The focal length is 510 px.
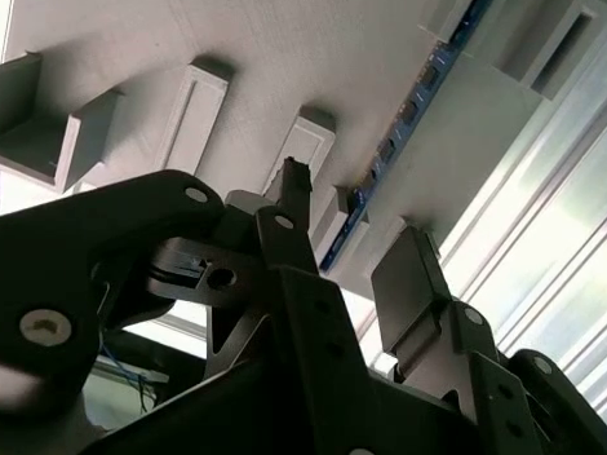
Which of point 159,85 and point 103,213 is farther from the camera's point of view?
point 159,85

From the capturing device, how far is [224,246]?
0.353 feet

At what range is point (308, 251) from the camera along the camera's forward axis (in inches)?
4.48

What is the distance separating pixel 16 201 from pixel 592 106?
271 mm

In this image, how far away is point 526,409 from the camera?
9.4 centimetres

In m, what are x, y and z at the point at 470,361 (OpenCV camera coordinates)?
(0.034, 0.027, 0.103)

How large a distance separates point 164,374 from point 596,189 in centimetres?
103.9

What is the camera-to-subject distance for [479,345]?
0.115 metres

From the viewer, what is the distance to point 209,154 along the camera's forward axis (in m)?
0.230

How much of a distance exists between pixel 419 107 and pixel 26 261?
16.2 centimetres

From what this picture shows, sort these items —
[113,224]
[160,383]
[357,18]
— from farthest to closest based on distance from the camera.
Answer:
[160,383], [357,18], [113,224]

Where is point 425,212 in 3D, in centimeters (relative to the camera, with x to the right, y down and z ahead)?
(5.7, -0.7, 24.0)

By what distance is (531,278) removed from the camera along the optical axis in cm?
26.2

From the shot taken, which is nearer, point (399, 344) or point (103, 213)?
point (103, 213)

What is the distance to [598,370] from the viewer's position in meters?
0.289

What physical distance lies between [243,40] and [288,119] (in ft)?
0.118

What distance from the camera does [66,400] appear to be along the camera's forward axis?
0.218ft

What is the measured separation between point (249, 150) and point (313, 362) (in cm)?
16.2

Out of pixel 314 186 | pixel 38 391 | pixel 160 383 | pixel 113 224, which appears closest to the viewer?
pixel 38 391

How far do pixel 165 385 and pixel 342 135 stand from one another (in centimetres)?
101.3

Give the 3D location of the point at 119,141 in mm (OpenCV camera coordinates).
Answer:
(-81, -38, 229)

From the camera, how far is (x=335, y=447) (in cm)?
6.5

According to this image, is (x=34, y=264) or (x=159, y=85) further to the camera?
(x=159, y=85)
